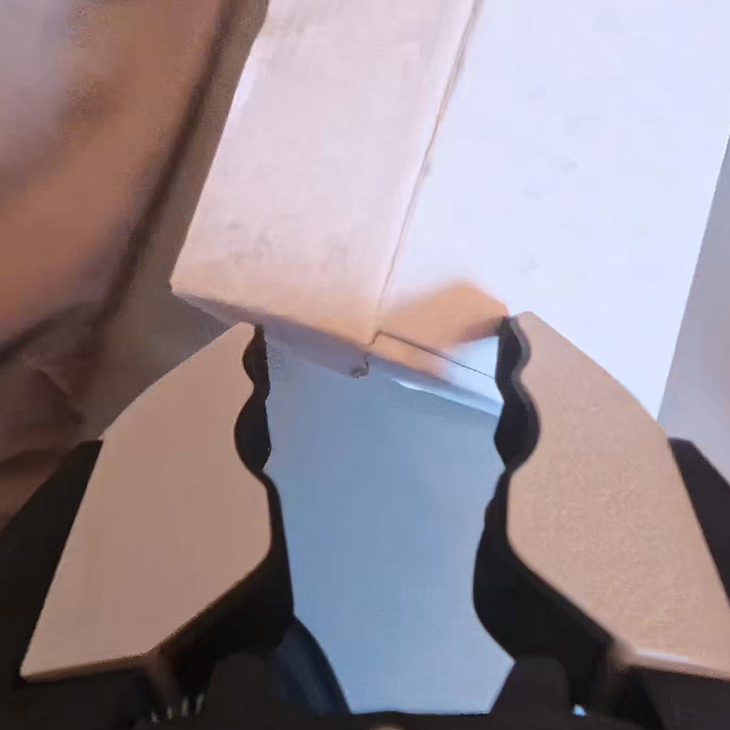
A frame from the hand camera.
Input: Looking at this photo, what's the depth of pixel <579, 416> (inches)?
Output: 3.7
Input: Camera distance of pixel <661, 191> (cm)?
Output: 16.6
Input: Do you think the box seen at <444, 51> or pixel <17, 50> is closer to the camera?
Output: box seen at <444, 51>
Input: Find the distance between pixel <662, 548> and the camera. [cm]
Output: 7.2
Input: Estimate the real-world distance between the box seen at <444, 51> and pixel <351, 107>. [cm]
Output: 2.5
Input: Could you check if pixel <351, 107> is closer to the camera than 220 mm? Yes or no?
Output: yes
